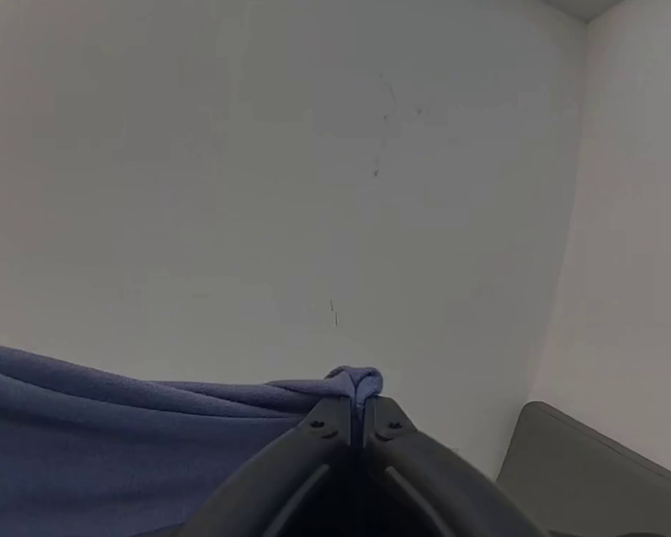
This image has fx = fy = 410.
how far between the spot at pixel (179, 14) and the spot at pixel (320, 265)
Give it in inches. Close to 33.0 inches.
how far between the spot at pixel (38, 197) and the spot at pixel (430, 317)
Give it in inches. Close to 45.8 inches.
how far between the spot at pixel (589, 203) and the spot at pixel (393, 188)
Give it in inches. Close to 25.1 inches.
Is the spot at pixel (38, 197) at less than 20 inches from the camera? No
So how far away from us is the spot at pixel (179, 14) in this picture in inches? Estimated at 38.7 inches.
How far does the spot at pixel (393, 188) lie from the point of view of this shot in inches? 43.1 inches.
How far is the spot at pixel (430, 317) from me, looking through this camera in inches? Around 44.4 inches.
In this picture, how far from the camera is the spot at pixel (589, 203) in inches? It's about 43.8 inches away.
